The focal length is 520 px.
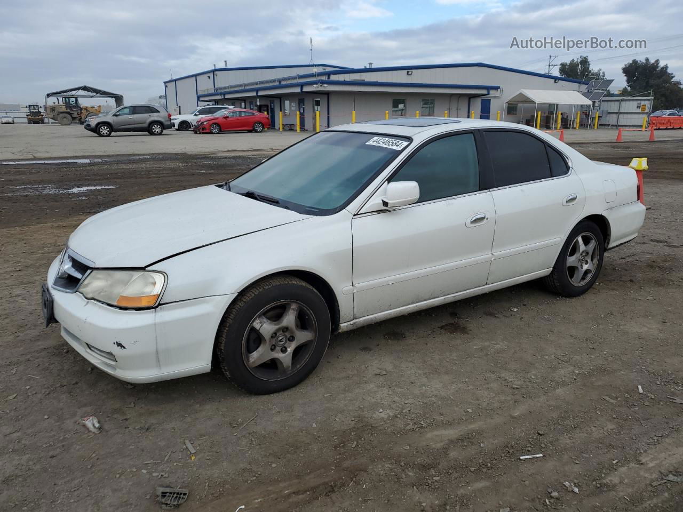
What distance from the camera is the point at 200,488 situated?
2428mm

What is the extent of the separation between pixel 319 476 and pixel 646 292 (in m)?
3.94

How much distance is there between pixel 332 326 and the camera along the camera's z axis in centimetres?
351

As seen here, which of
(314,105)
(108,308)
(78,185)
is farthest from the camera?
(314,105)

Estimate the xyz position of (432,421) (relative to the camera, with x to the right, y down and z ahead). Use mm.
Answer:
(513, 935, 2947)

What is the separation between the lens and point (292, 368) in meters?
3.23

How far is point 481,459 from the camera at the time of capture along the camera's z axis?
263 centimetres

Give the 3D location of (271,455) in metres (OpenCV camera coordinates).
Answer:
(-0.35, 1.02, 2.66)

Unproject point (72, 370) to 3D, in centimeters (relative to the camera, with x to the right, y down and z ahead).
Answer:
(-176, 75, 342)

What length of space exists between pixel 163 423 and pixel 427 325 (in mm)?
2180

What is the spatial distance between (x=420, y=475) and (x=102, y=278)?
1984mm

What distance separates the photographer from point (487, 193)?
3953 millimetres

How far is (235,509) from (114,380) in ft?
4.81

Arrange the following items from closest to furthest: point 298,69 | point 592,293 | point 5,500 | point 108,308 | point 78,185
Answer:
point 5,500, point 108,308, point 592,293, point 78,185, point 298,69

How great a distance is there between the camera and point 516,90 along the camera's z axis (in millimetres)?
45656

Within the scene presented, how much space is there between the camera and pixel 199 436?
2.80 metres

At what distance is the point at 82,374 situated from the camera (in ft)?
11.1

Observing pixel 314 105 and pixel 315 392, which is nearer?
pixel 315 392

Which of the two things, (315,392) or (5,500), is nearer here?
(5,500)

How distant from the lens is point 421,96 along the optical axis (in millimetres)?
40812

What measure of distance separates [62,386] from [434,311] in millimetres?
2864

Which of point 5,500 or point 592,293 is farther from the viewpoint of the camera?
point 592,293

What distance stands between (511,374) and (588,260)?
6.10ft
